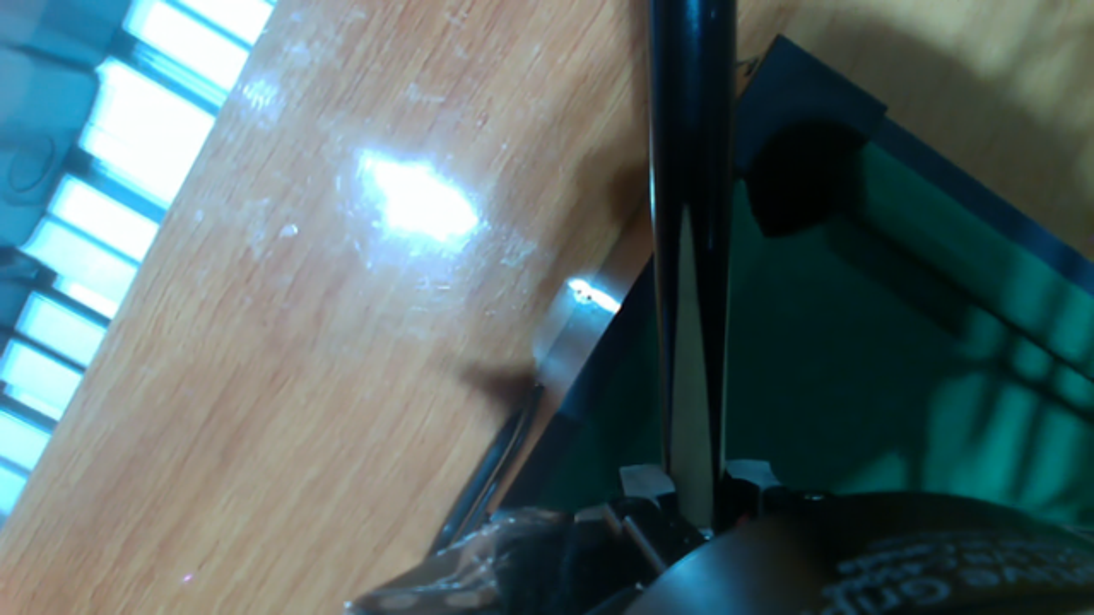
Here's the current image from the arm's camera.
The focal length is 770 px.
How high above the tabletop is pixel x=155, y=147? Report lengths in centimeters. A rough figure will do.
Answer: around 0 centimetres
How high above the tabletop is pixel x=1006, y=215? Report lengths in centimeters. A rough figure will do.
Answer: around 7 centimetres
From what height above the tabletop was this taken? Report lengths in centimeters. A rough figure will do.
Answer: around 30 centimetres
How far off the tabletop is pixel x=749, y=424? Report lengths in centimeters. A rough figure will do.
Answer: around 5 centimetres
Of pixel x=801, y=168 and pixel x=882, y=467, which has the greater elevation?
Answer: pixel x=801, y=168
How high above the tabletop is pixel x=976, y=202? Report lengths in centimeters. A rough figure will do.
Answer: around 7 centimetres
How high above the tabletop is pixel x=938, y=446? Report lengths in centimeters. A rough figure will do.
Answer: around 5 centimetres
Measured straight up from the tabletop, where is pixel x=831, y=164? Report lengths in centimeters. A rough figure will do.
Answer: around 7 centimetres
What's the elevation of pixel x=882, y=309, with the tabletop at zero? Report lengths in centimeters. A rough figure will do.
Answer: around 5 centimetres
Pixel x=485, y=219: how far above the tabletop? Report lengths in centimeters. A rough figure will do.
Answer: around 0 centimetres
